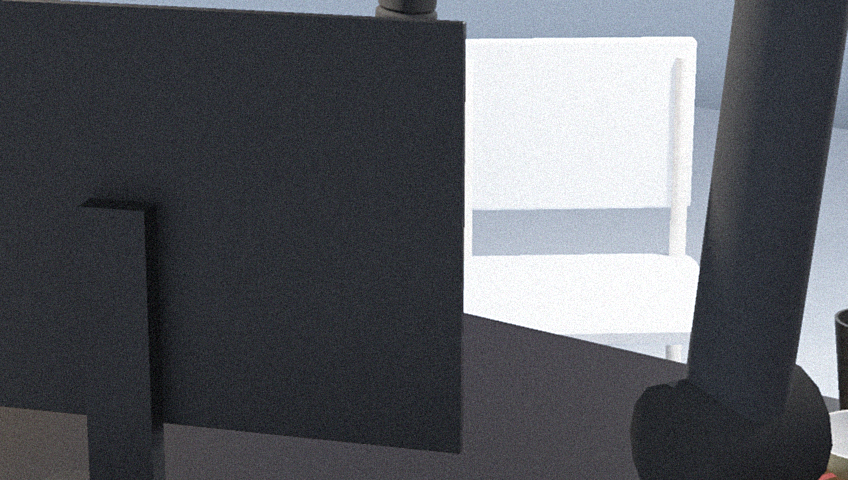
[request] Which is closer to where the photo was taken from, the spot at pixel (13, 413) or the spot at pixel (125, 406)?
[reply] Going with the spot at pixel (125, 406).
[request] What's the camera's distance to the spot at pixel (16, 130)?
[reply] 1.7 m.
[request] Which lies at the greater depth: the spot at pixel (399, 142) or the spot at pixel (31, 451)?
[reply] The spot at pixel (31, 451), by depth.
[request] Find the depth of the spot at pixel (588, 285).
[reply] Its depth is about 3.6 m.
[request] Distance from the spot at pixel (588, 285) to the spot at pixel (125, 406)?
[reply] Close to 2.0 m.
[request] 4 m — is the spot at pixel (0, 363) closer than that to the camera? Reply YES or NO.
[reply] YES
